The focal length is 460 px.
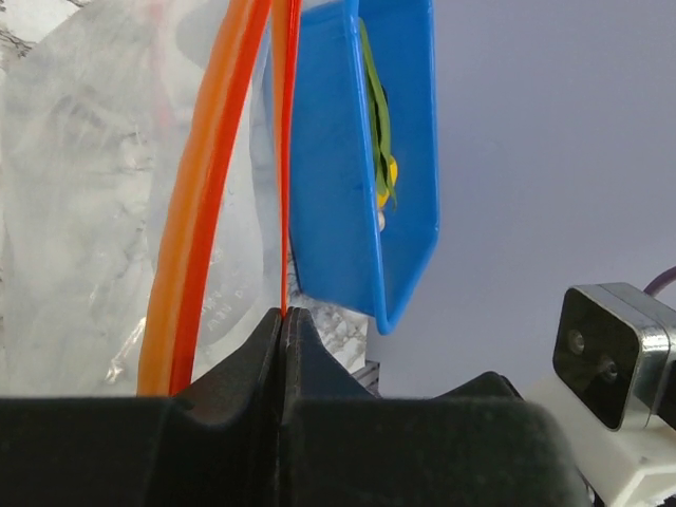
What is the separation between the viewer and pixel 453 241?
2.839ft

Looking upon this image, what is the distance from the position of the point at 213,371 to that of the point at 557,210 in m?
0.818

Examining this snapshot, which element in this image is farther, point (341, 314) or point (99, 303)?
point (341, 314)

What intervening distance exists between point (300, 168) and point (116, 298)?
25.3cm

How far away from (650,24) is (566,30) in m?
0.115

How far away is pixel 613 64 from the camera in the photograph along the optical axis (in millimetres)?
770

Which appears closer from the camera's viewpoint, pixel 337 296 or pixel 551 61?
pixel 337 296

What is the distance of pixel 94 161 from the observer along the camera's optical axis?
31.3 centimetres

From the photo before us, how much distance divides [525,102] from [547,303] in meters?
0.350

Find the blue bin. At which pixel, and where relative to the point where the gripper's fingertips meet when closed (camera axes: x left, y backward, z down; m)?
[335,158], offset (-0.014, -0.332, -0.119)

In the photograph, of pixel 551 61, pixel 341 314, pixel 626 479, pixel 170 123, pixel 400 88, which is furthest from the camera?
pixel 551 61

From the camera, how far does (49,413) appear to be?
0.103 ft

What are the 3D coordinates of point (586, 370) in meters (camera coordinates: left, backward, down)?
(-0.093, -0.177, 0.044)

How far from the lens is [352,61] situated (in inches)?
16.41

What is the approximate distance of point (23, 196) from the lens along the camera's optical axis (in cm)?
26.9

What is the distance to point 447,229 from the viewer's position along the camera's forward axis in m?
0.870

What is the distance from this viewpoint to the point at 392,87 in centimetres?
69.5

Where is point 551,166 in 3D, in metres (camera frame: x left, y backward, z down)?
(-0.363, -0.804, -0.148)
